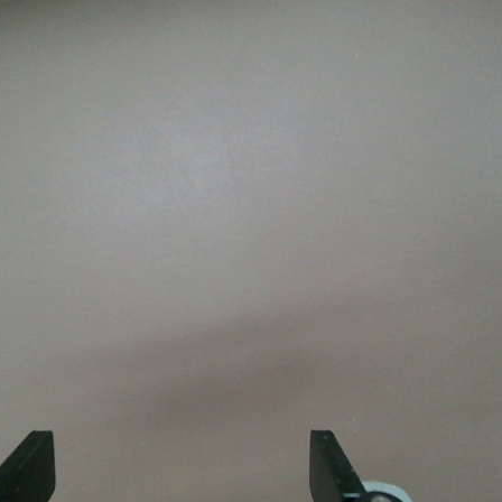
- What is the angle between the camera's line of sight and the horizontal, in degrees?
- 84°
